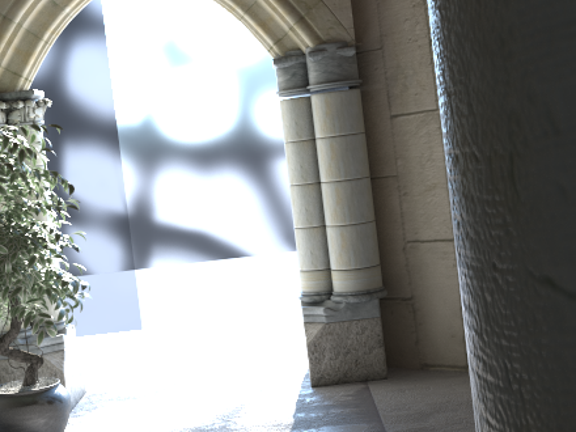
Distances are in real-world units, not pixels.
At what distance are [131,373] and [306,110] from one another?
2.09 m

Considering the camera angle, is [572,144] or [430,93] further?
[430,93]

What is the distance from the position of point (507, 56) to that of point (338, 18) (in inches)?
223

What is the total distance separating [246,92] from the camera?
311 inches

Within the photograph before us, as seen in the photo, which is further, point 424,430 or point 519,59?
point 424,430

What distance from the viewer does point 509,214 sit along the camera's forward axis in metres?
0.46

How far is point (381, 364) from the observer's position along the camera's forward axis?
6077mm

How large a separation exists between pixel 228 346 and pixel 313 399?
81.2 inches

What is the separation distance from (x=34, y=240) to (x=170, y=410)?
1.46 metres

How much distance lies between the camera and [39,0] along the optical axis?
606 centimetres

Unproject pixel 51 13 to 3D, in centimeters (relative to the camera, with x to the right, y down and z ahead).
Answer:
(-127, -109, 616)

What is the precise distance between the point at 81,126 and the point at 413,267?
281 cm

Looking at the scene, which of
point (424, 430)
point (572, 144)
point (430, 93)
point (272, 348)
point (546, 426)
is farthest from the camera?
point (272, 348)

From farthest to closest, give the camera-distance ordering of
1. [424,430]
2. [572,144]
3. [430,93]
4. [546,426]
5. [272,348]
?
[272,348] → [430,93] → [424,430] → [546,426] → [572,144]

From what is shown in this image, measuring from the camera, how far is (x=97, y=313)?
12.2 meters

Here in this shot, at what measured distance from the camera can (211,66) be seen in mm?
7878

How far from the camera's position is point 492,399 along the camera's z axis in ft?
1.60

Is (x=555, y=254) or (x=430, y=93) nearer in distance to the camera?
(x=555, y=254)

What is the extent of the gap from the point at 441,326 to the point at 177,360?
6.60ft

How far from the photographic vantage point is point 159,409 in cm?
595

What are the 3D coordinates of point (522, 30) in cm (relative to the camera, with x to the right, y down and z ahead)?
(9, -7, 44)

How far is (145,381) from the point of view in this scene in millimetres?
6782

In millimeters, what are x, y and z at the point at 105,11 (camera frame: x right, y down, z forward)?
(-1247, -1399, 7849)
